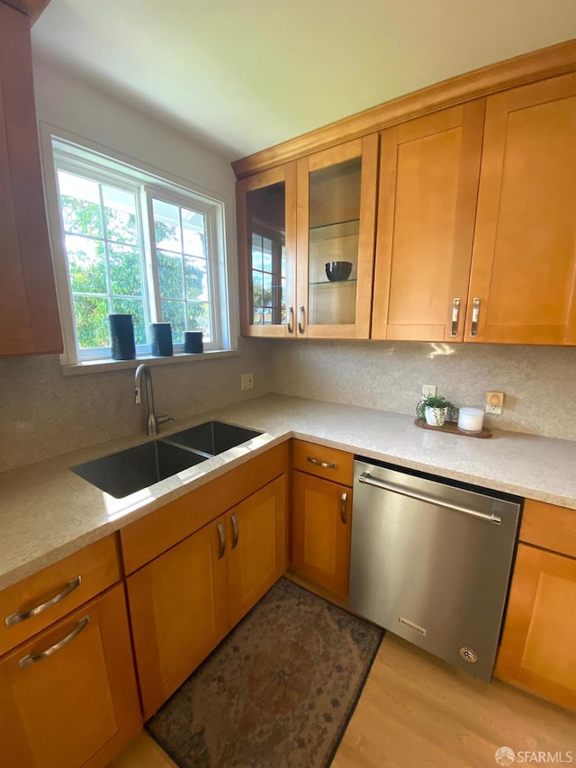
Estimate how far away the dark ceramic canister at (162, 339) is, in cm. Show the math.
Opposite edges: (160, 322), (162, 357)
Physical size ≈ 17.6 cm
Apparent size = √((162 − 160)² + (357 − 322)²) = 35 px
Focal length ≈ 310 px
Distance from the camera = focal length × physical size ÷ apparent size = 310 × 17.6 ÷ 35 = 155.9 cm
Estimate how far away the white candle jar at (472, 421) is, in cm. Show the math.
Opposite edges: (457, 420), (483, 420)
Physical size ≈ 12.4 cm
Apparent size = 483 − 457 = 26 px
Distance from the camera = focal length × physical size ÷ apparent size = 310 × 12.4 ÷ 26 = 147.8 cm
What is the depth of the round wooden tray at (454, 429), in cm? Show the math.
Opposite edges: (414, 420), (492, 435)
Physical size ≈ 39.2 cm
Apparent size = √((492 − 414)² + (435 − 420)²) = 79 px
Distance from the camera = focal length × physical size ÷ apparent size = 310 × 39.2 ÷ 79 = 153.8 cm
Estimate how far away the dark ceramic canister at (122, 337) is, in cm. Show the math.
Opposite edges: (120, 314), (124, 360)
Physical size ≈ 21.2 cm
Apparent size = √((124 − 120)² + (360 − 314)²) = 46 px
Distance from the camera = focal length × physical size ÷ apparent size = 310 × 21.2 ÷ 46 = 142.9 cm
